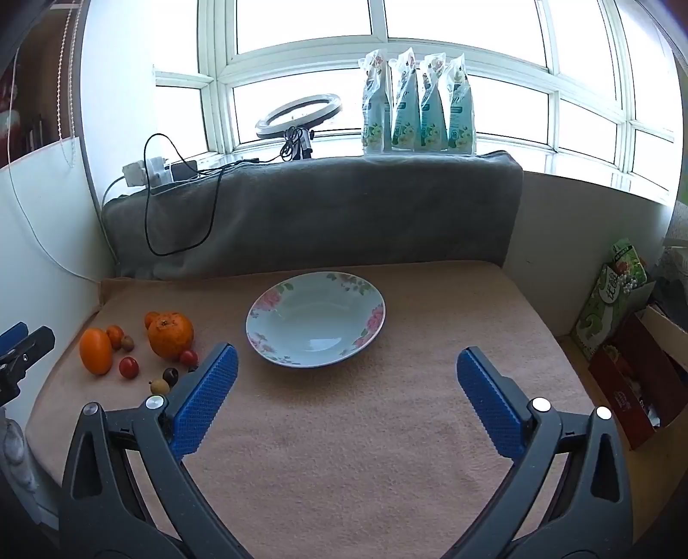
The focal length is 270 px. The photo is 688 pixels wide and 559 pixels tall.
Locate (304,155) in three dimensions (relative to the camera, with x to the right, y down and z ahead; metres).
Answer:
(-0.066, -0.183, 0.387)

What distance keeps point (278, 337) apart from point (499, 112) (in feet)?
4.272

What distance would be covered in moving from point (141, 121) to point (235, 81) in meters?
0.556

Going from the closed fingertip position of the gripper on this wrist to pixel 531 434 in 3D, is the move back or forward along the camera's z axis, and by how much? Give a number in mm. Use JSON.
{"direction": "back", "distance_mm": 78}

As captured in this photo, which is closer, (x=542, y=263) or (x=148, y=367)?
(x=148, y=367)

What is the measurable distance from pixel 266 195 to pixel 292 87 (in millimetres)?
883

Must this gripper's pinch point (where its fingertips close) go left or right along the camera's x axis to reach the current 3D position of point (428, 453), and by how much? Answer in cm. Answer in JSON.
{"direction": "right", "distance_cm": 7.3}

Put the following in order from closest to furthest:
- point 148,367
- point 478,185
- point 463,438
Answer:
point 463,438
point 148,367
point 478,185

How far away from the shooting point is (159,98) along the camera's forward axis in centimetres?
58.2

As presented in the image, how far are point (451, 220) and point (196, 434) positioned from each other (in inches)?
16.21

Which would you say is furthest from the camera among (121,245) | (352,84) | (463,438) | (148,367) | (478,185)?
(352,84)

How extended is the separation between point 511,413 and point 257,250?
1.319 feet

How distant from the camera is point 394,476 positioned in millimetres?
172

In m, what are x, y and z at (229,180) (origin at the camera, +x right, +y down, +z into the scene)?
(-0.181, -0.141, 0.366)

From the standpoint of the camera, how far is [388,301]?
37.3cm

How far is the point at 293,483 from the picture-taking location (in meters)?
0.170

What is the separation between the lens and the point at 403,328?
0.329m

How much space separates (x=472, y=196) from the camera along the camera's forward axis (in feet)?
1.194

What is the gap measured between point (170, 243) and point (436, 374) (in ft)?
1.557

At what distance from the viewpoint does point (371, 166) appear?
352 mm

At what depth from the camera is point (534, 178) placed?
34.7 cm

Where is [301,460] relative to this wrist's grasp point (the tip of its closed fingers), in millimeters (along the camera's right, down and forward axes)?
(-41, 133, 61)

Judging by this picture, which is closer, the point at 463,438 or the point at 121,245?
the point at 463,438

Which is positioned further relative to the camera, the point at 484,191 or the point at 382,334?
the point at 484,191

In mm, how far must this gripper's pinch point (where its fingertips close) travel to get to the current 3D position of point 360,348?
148

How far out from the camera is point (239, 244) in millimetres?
395

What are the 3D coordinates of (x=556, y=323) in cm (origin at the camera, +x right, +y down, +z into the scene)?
(55.6, 13.8, 52.5)
